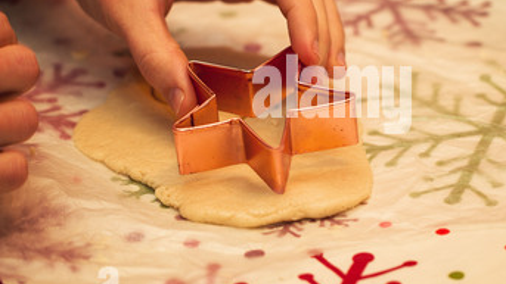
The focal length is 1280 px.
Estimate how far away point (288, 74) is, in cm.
58.9
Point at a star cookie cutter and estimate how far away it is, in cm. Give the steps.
Pixel: (241, 139)
Opposite edges: (173, 125), (354, 112)
Size in pixels = √((354 - 173)² + (125 - 112)²) = 181 px
Real size ≈ 7.7 cm
Distance = focal length × real size / size in pixels = 1280 × 7.7 / 181 = 54.5 cm
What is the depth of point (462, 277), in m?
0.507
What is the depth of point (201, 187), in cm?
55.6
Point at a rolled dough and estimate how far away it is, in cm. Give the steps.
Pixel: (222, 189)
Opposite edges: (74, 130), (363, 200)
Size in pixels = √((363 - 74)² + (200 - 130)²) = 297 px
Real size ≈ 13.1 cm
Distance = focal length × real size / size in pixels = 1280 × 13.1 / 297 = 56.5 cm
